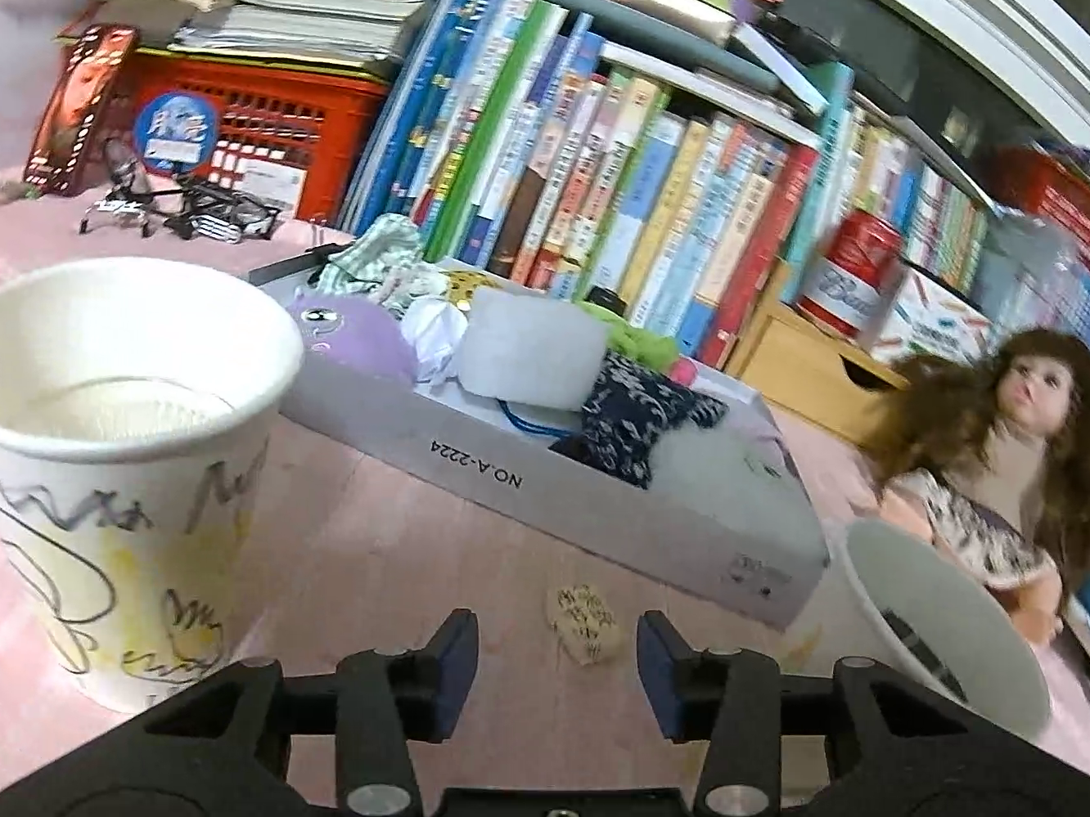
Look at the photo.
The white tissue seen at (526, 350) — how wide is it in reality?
My estimate is 6.6 cm.
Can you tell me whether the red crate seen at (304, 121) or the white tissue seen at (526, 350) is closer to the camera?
The closer one is the white tissue.
